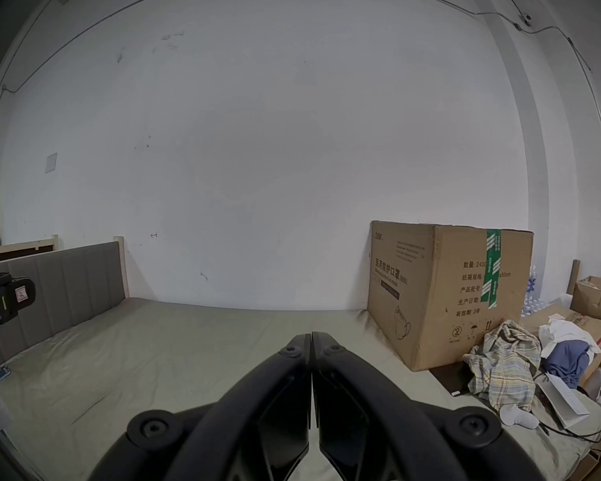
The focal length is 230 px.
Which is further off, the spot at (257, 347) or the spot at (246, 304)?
The spot at (246, 304).
